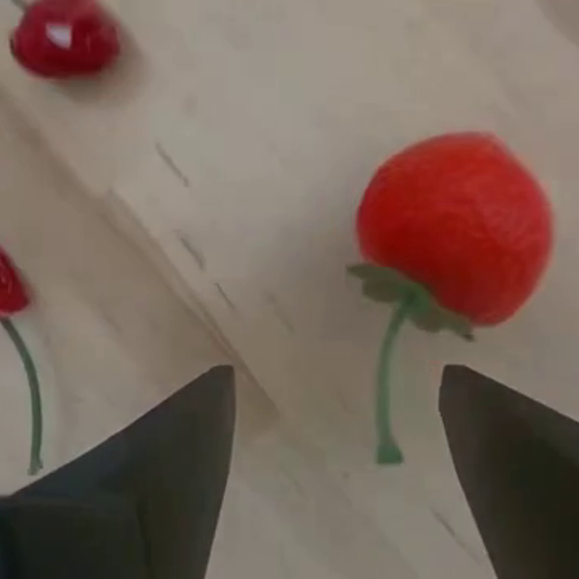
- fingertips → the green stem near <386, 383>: 2.4 centimetres
